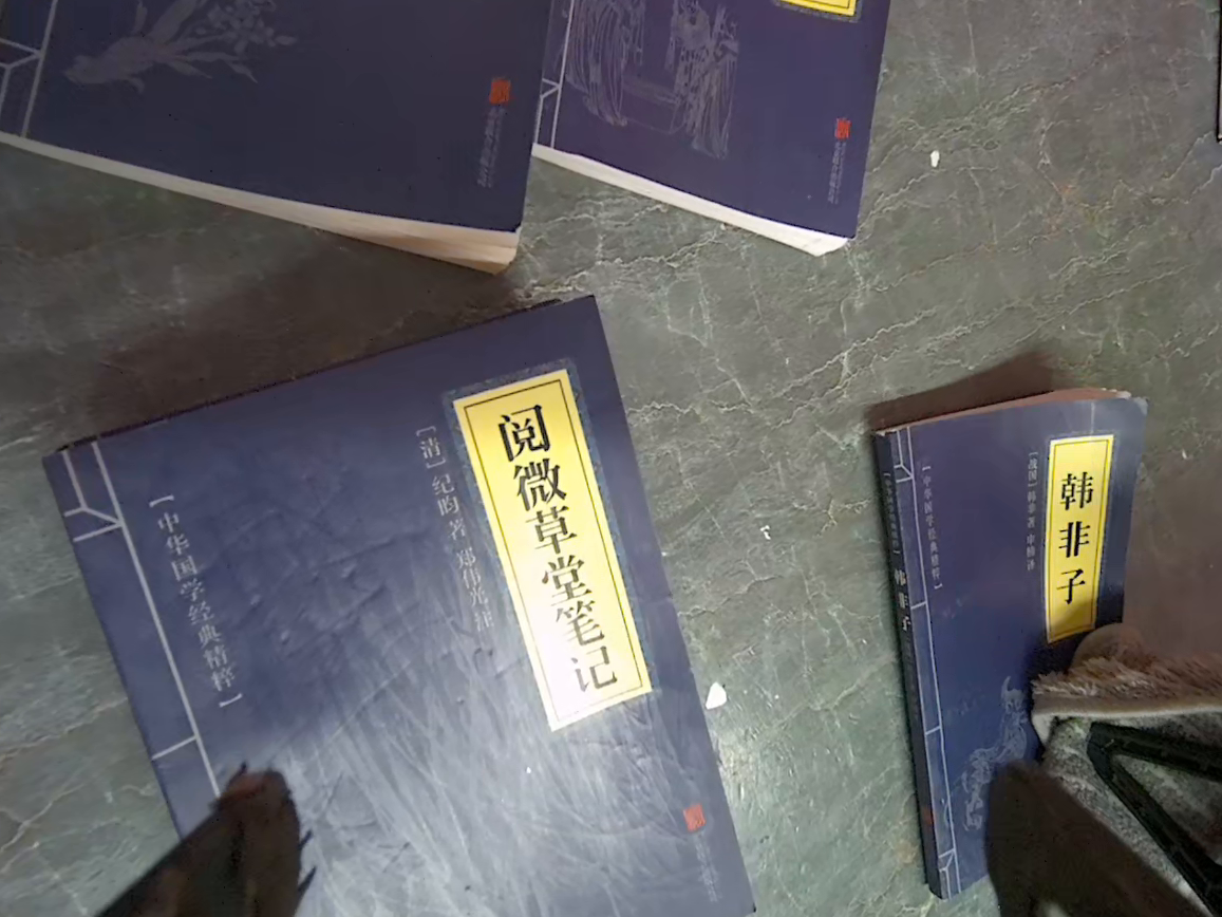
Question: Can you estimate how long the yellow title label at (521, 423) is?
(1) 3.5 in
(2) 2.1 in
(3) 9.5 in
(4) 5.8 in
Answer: (1) 3.5 in

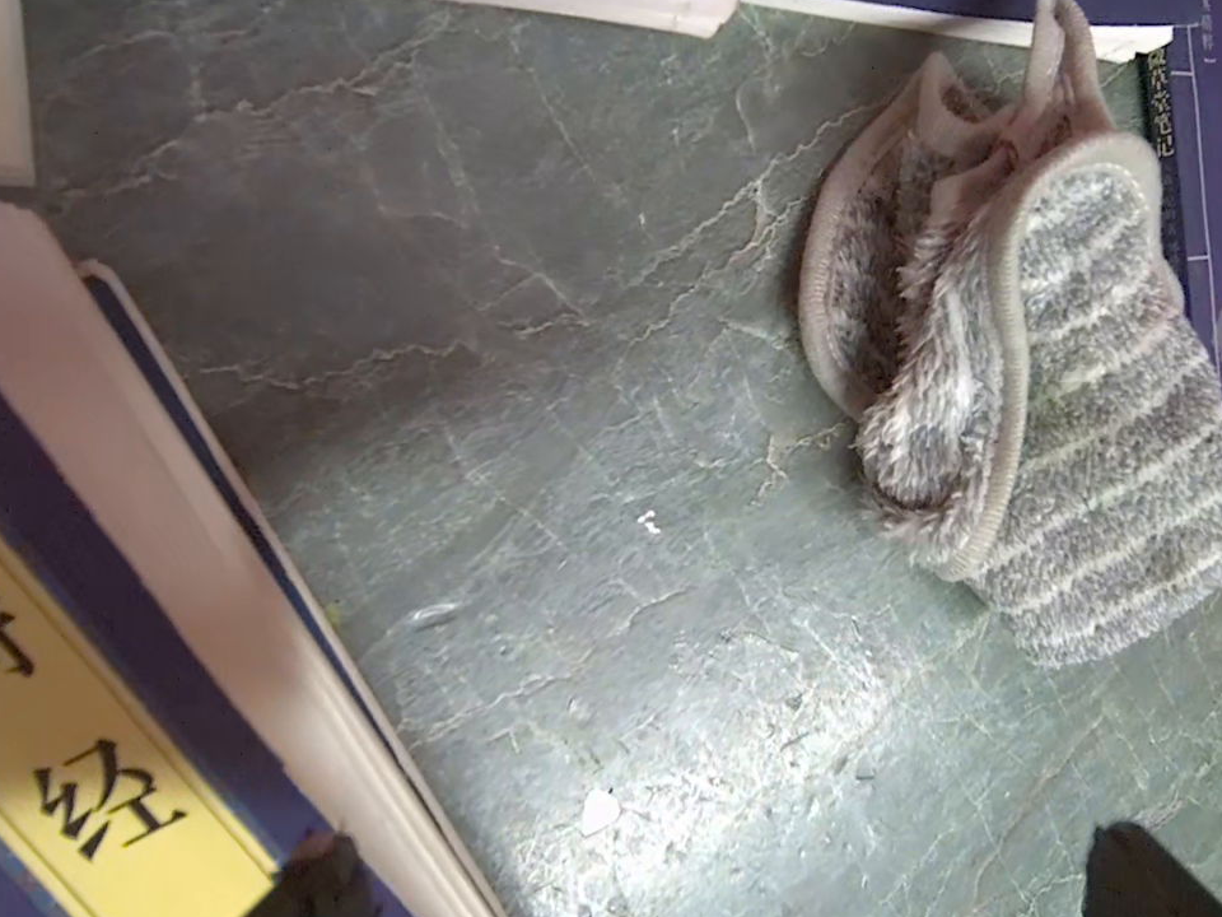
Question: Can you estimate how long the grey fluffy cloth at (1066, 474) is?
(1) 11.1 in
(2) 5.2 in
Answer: (2) 5.2 in

